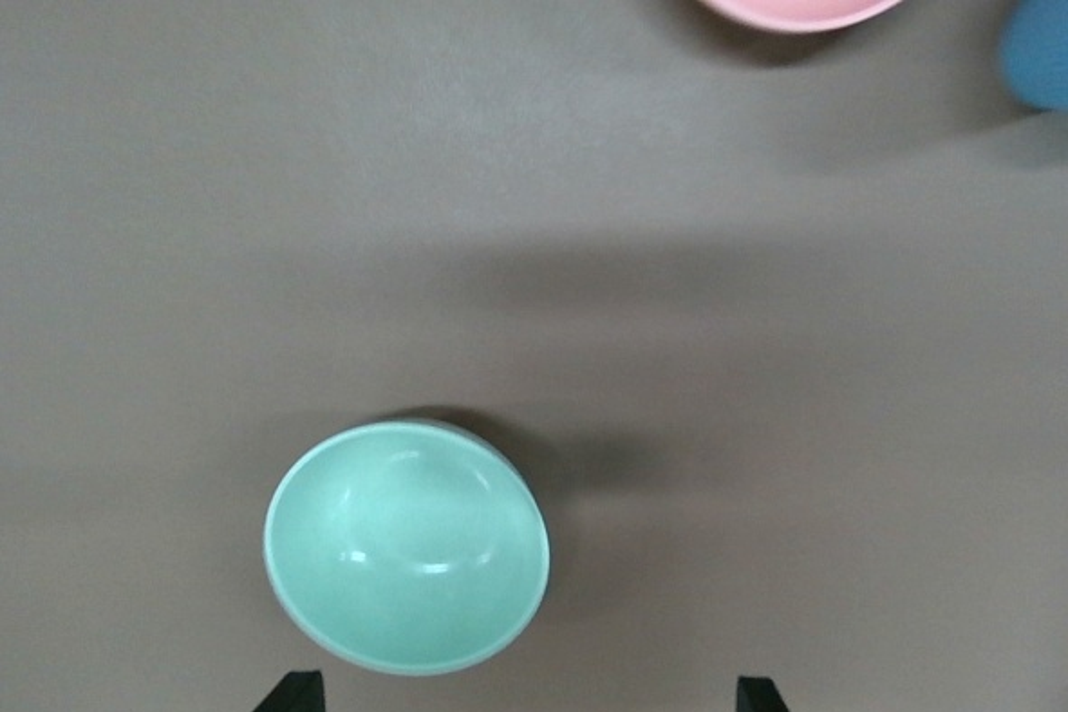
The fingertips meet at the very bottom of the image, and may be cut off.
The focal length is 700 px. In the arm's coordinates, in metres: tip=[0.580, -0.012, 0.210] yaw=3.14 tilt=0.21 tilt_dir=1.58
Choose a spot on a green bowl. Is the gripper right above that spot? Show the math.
Green bowl: pixel (407, 550)
Spot straight below the gripper: (556, 419)
Gap right in the picture ≈ -0.084 m
Gap up in the picture ≈ -0.072 m
Picture right, in the arm's axes = (cos(yaw), sin(yaw)) = (cos(3.14), sin(3.14)) = (-1.000, 0.002)
Picture up, in the arm's axes = (-sin(yaw), cos(yaw)) = (-0.002, -1.000)
Move = gap right * picture right + gap up * picture up = -0.084 * (-1.000, 0.002) + (-0.072) * (-0.002, -1.000) = (0.084, 0.072) m
Goal = tip + move = (0.580, -0.012) + (0.084, 0.072) = (0.664, 0.060) m
Length of the move = sqrt(0.084^2 + 0.072^2) = 0.111 m
Lined up (within 0.02 m)? 0.111 >= 0.02, so no
